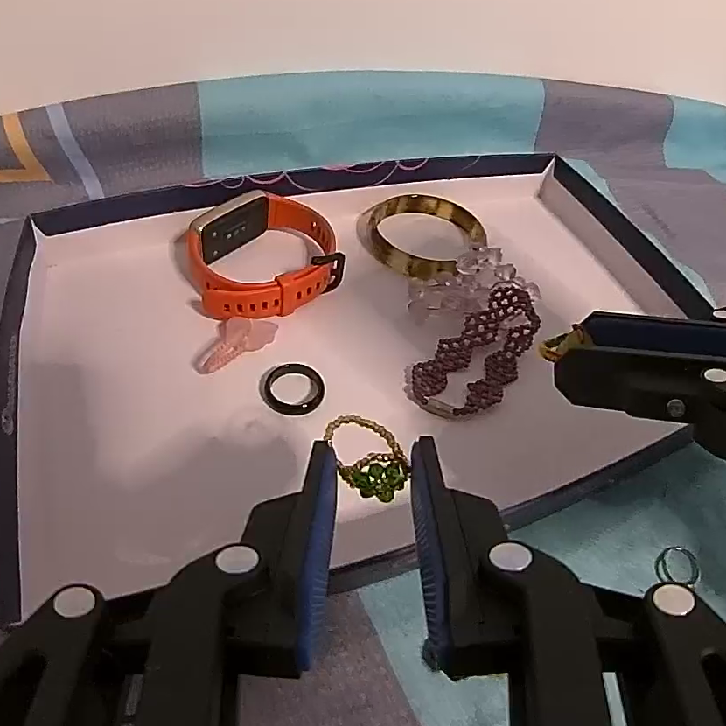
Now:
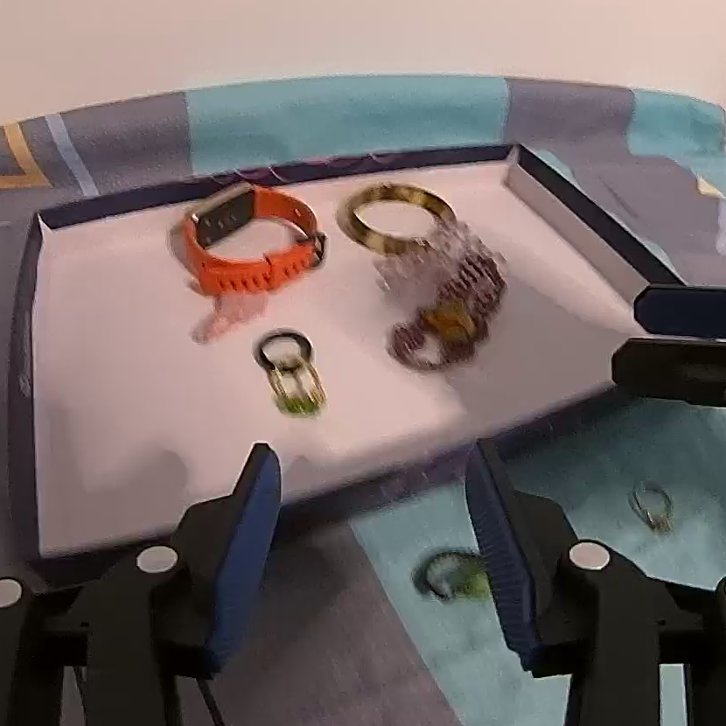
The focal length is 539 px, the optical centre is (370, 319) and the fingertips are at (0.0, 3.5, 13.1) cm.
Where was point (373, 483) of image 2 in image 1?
[385, 557]
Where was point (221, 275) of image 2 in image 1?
[227, 297]
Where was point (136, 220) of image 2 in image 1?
[138, 227]
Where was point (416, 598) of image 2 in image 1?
[424, 674]
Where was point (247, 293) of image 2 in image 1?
[255, 318]
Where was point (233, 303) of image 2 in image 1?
[239, 330]
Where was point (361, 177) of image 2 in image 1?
[385, 186]
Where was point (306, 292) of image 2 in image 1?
[320, 320]
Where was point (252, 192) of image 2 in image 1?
[265, 201]
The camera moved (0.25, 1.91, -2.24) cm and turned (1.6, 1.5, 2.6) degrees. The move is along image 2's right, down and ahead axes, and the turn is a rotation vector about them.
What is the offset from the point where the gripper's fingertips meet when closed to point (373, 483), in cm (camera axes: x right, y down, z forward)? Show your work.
Match in image 1: (385, 557)
Lens distortion: too large to triangulate
Estimated depth ≈ 15.4 cm
Right of the camera = (x - centre x) × depth / focal length = (373 - 370) × 15.4 / 539 = 0.1 cm
Down from the camera = (y - centre y) × depth / focal length = (483 - 319) × 15.4 / 539 = 4.7 cm
Offset = (right, down, depth) - fingertips = (0.1, 4.7, 15.4) - (0.0, 3.5, 13.1) = (0.1, 1.2, 2.3) cm
If I closed now, would that point be between the fingertips? no
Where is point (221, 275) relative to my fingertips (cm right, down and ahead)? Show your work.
Match in image 1: (227, 297)
Lens distortion: small
With the camera's turn undone = (227, 297) rotated by (-1.6, -1.5, -2.6) degrees = (211, 319)
Shift in y = 319 - 275 = 44 px
Pixels from centre = 319 - 319 = 0 px
Depth = (focal length × move down - pixels from centre × move ahead) / shift = (539 × 1.91 - 0 × (-2.24)) / 44 = (1029.49 - 0) / 44 = 1029.49 / 44 = 23.4 cm
Right of the camera ≈ -6.7 cm
Down from the camera ≈ -2.0 cm
Offset = (right, down, depth) - fingertips = (-6.7, -2.0, 23.4) - (0.0, 3.5, 13.1) = (-6.7, -5.5, 10.3) cm
If I closed now, would that point be between the fingertips? no
